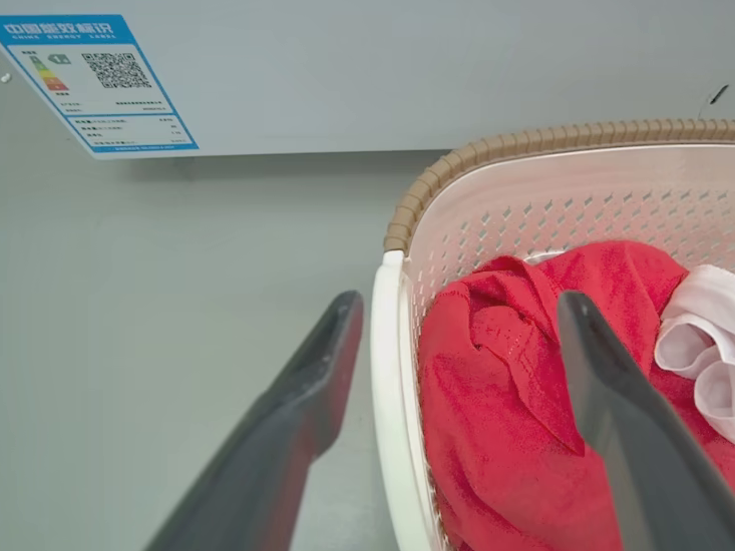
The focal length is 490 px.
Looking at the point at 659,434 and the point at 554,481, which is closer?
the point at 659,434

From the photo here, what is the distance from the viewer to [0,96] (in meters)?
0.373

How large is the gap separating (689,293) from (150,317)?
31.0 cm

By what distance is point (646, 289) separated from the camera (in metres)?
0.249

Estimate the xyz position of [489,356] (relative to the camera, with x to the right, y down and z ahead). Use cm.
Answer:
(5.9, 3.9, 22.9)

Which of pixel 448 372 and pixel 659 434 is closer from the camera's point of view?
pixel 659 434

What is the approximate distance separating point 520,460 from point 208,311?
0.206 m

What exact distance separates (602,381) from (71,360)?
1.014ft

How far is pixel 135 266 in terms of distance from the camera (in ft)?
1.079

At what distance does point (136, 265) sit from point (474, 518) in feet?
0.820

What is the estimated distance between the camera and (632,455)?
0.218 ft

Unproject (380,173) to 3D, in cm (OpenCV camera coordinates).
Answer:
(1.1, -7.4, 36.4)

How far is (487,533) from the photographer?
0.671 feet

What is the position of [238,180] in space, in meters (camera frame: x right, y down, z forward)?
(-0.085, -0.064, 0.356)

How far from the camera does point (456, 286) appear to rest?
253 mm

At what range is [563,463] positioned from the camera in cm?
20.5

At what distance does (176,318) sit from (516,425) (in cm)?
21.1

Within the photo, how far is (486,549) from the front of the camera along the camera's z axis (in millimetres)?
203

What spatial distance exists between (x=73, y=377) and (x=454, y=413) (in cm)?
21.9

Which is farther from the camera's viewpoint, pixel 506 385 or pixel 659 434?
pixel 506 385

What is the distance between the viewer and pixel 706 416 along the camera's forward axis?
20.5 cm
